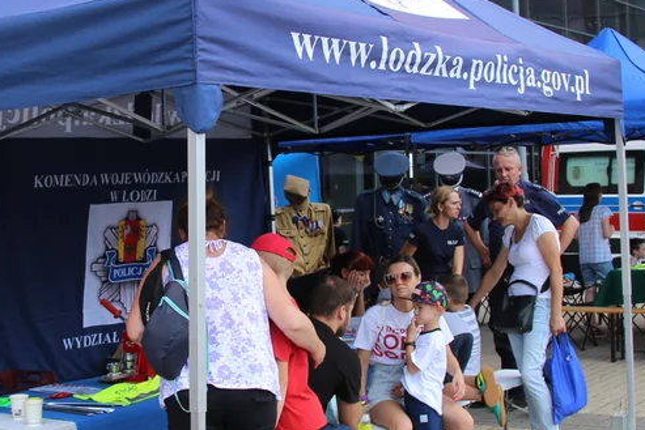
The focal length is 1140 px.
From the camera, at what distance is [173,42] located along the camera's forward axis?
3.85 metres

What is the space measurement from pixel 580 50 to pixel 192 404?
13.2ft

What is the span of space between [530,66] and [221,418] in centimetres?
285

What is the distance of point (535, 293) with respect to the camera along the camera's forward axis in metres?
6.82

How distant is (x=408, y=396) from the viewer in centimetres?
582

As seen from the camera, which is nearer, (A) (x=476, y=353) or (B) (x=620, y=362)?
(A) (x=476, y=353)

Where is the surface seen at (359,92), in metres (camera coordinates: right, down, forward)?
(0.15, -0.50, 4.67)

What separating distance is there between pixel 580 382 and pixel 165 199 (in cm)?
281

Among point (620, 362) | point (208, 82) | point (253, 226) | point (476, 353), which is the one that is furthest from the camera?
point (620, 362)

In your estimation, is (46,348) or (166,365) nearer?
(166,365)

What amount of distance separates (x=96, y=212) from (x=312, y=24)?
282cm

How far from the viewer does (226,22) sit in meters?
3.94

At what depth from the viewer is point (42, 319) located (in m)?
6.46

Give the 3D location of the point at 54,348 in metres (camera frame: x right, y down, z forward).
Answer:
(-1.54, 0.77, 6.49)

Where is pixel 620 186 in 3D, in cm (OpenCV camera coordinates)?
(190, -18, 748)

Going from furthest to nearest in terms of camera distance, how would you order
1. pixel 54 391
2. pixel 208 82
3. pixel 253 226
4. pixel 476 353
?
pixel 253 226 > pixel 476 353 > pixel 54 391 > pixel 208 82

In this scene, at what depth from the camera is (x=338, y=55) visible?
4584mm

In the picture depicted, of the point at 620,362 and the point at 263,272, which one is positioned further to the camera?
the point at 620,362

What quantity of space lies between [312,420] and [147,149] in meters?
3.00

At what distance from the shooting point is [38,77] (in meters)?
4.22

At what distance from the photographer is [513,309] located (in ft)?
22.4

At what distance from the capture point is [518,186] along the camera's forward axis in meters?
7.73

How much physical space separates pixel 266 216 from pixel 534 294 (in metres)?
2.26
